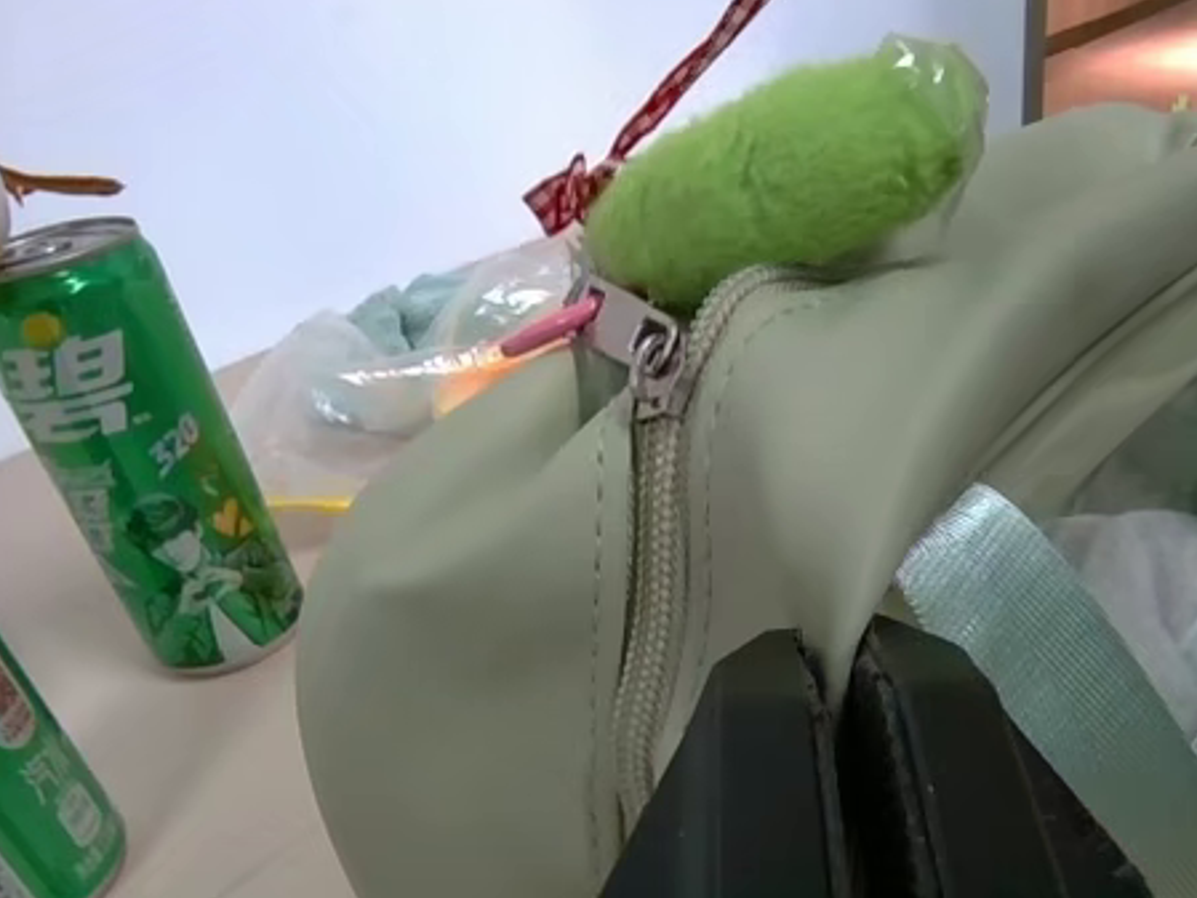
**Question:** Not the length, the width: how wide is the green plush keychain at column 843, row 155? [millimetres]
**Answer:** My estimate is 22 millimetres.

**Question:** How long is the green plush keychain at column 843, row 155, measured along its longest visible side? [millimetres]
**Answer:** It's about 52 millimetres long.

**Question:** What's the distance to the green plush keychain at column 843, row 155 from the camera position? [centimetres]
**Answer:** 12.0 centimetres.

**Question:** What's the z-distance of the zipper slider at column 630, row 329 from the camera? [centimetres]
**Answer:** Around 12.9 centimetres.

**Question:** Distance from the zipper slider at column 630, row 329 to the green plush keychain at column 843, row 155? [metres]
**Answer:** Estimated: 0.032 metres.

